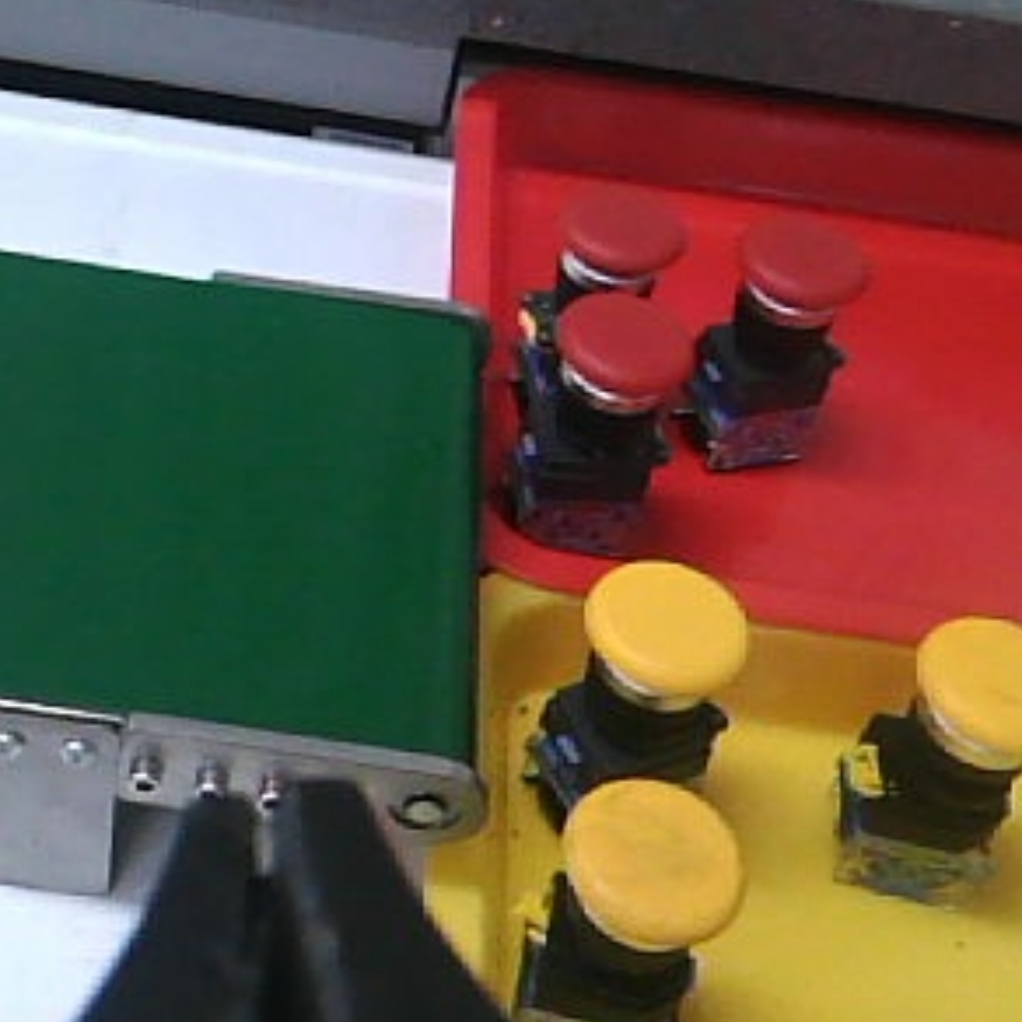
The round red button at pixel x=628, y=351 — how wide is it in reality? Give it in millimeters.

36 mm.

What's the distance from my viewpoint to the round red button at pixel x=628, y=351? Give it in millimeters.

459 mm.

